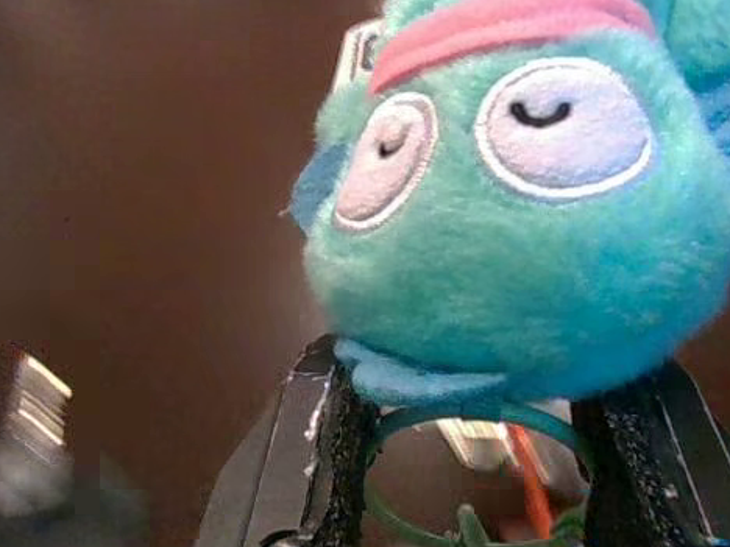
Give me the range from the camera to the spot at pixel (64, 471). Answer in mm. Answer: The spot at pixel (64, 471) lies at roughly 249 millimeters from the camera.
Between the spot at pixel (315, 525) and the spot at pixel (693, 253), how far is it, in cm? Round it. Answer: Going straight from the spot at pixel (693, 253) to the spot at pixel (315, 525) covers 5 centimeters.
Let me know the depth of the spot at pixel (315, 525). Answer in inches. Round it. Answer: The estimated depth of the spot at pixel (315, 525) from the camera is 3 inches.
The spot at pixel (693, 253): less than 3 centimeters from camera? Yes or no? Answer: no
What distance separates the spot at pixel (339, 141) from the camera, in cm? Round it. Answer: The depth of the spot at pixel (339, 141) is 10 centimeters.
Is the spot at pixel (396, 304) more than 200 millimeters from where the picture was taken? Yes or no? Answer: no
